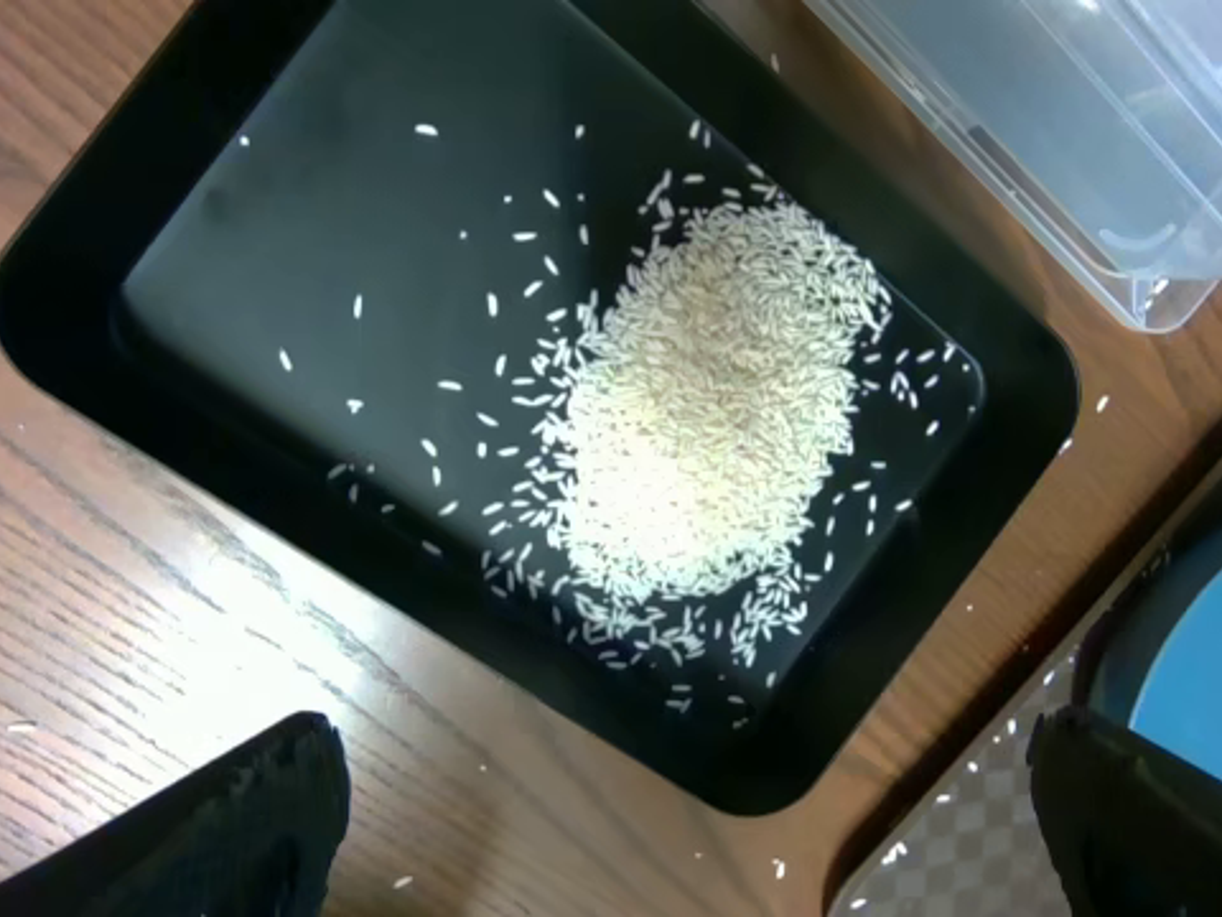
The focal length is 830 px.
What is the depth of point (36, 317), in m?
0.218
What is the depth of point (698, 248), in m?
0.273
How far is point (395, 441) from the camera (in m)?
0.262
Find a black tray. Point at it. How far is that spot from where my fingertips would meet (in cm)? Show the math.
Where the fingertips would meet: pixel (675, 753), depth ≈ 9.5 cm
Black tray: pixel (260, 199), depth ≈ 24.4 cm
Ahead = object depth - fingertip depth = 24.4 - 9.5 = 14.9 cm
Right of the fingertips ≈ -12.5 cm
Down from the fingertips ≈ -11.1 cm
Total distance = √(ahead² + right² + down²) = √(14.9² + (-12.5)² + (-11.1)²) = 22.4 cm
